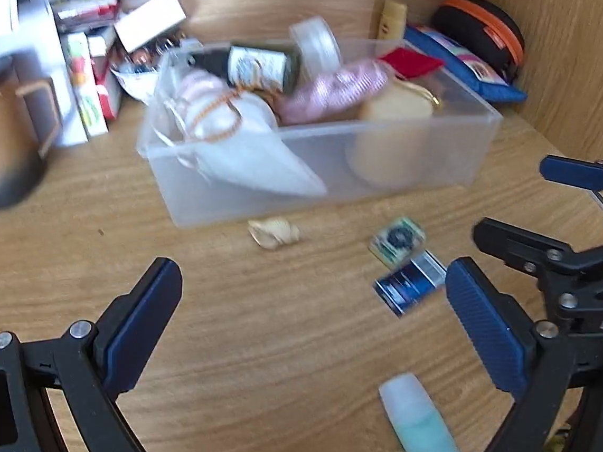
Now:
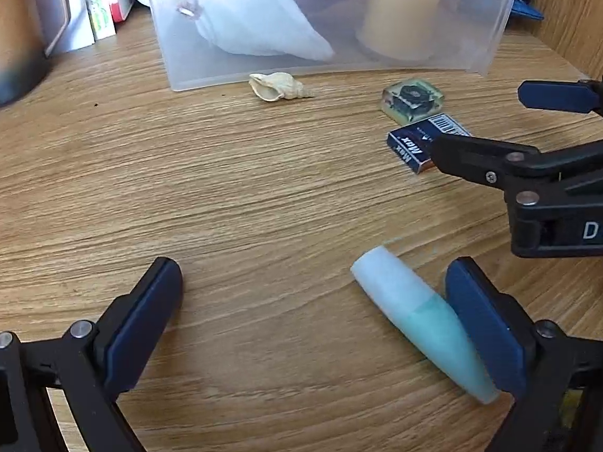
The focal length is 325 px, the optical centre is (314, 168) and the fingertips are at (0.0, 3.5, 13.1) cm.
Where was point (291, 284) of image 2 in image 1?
[301, 420]
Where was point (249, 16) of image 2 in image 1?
[246, 167]
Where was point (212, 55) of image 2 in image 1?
[209, 187]
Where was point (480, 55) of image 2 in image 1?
[465, 169]
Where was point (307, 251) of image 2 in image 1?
[311, 394]
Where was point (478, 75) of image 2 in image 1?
[462, 188]
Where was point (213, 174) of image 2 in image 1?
[227, 327]
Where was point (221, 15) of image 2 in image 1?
[218, 164]
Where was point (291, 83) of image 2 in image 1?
[288, 230]
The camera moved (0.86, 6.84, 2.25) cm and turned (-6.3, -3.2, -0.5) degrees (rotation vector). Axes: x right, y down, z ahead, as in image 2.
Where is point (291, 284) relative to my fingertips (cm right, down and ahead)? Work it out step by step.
In image 1: (301, 420)
Lens distortion: too large to triangulate
Estimated depth ≈ 11.7 cm
Right of the camera ≈ -0.9 cm
Down from the camera ≈ 4.4 cm
Offset = (right, down, depth) - fingertips = (-0.9, 4.4, 11.7) - (0.0, 3.5, 13.1) = (-0.9, 0.9, -1.4) cm
Between the fingers? yes
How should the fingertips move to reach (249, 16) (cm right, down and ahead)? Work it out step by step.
In image 1: (246, 167)
Lens distortion: too large to triangulate
Estimated depth ≈ 17.5 cm
Right of the camera ≈ -3.9 cm
Down from the camera ≈ -9.0 cm
Offset = (right, down, depth) - fingertips = (-3.9, -9.0, 17.5) - (0.0, 3.5, 13.1) = (-3.9, -12.5, 4.4) cm
Between the fingers? no
